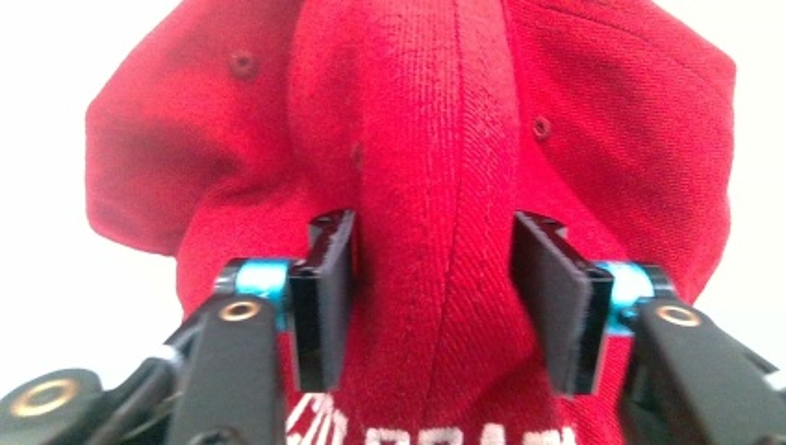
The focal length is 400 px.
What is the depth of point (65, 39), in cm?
21.9
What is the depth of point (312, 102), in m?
0.142
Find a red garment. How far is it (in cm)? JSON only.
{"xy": [432, 114], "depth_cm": 9.6}
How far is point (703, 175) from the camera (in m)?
0.141
